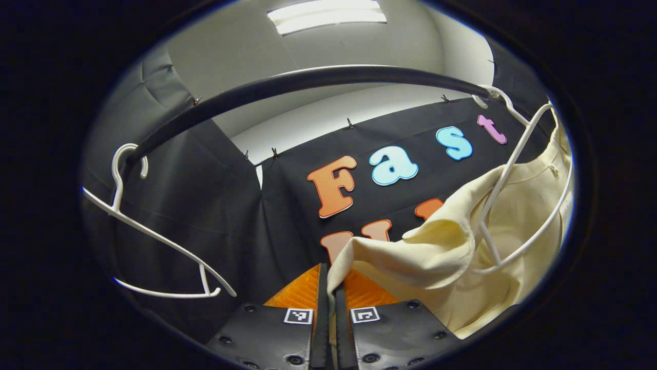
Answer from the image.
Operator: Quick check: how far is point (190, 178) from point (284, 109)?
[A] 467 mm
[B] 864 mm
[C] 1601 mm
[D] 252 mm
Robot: C
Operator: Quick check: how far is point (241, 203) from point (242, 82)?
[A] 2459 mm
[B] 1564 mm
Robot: B
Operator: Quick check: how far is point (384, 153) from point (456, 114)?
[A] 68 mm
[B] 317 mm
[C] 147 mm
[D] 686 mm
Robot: D
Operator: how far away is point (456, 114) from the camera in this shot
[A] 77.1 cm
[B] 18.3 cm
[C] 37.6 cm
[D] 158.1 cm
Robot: A
